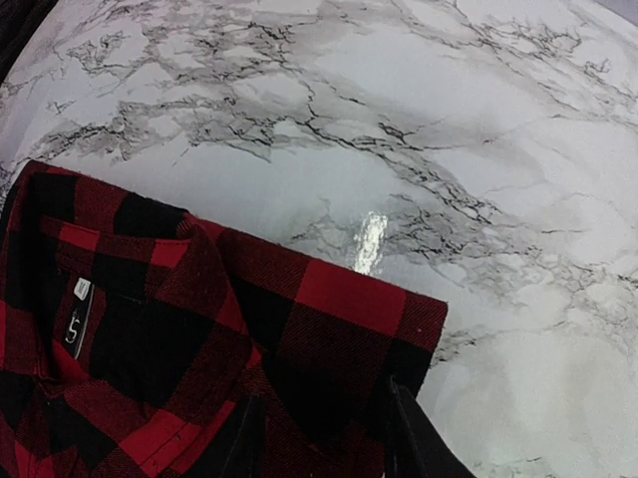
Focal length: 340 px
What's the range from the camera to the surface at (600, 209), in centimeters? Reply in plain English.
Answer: The surface at (600, 209) appears at a camera distance of 13.7 centimeters.
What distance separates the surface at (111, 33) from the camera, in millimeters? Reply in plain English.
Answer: The camera is separated from the surface at (111, 33) by 208 millimeters.
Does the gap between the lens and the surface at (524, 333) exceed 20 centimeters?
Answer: no
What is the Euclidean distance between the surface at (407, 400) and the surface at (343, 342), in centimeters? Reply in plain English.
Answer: The estimated distance from the surface at (343, 342) to the surface at (407, 400) is 4.2 centimeters.
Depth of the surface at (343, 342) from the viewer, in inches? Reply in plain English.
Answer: The surface at (343, 342) has a depth from the camera of 4.8 inches.
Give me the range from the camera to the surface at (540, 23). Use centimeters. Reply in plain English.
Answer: The camera sees the surface at (540, 23) at a depth of 16.4 centimeters.
